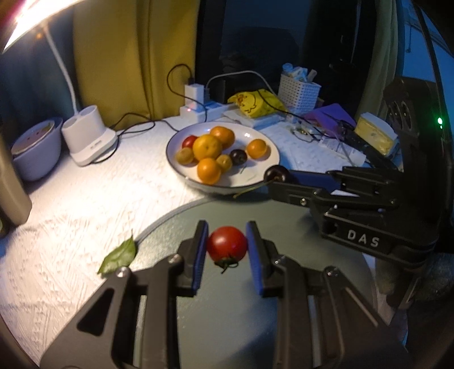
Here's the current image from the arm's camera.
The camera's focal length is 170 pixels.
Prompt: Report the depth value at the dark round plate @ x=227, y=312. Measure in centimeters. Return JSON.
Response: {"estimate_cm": 12.7}

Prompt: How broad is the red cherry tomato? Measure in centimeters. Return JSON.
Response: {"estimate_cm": 2.6}

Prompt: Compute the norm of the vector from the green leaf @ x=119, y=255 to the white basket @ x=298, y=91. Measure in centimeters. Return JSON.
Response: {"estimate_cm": 52.2}

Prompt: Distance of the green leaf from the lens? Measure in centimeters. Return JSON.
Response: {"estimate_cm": 14.8}

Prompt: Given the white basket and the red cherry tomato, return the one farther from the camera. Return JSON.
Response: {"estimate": "white basket"}

